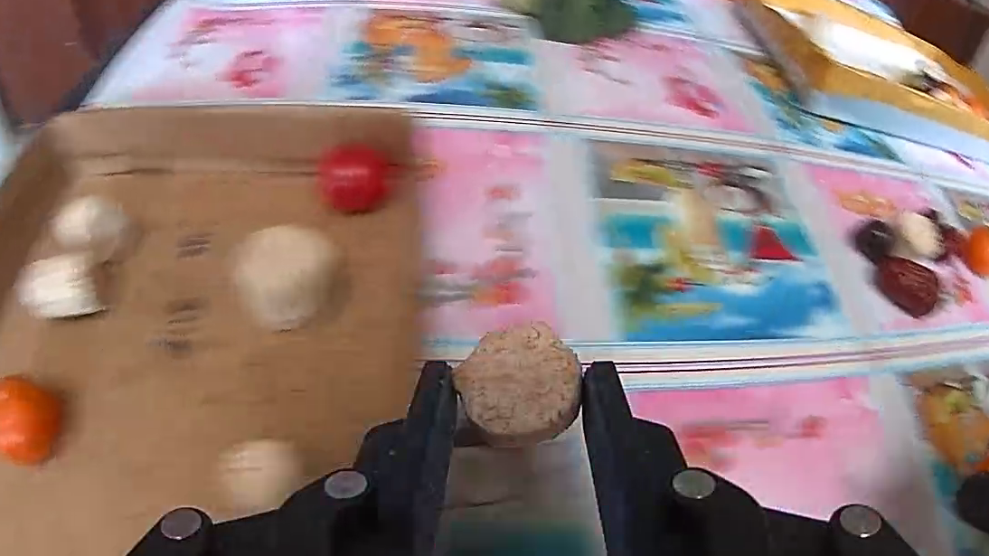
Determine the physical width of the tomato at pixel [353, 172]. [m]
Answer:
Looks like 0.030 metres.
Length of the straight line joining the cardboard tray at pixel [836, 89] and the tomato at pixel [353, 172]? [m]
Answer:
roughly 0.335 metres
Which has the lower depth value, the tomato at pixel [353, 172] or the cardboard tray at pixel [836, 89]?
Answer:
The tomato is nearer the lens.
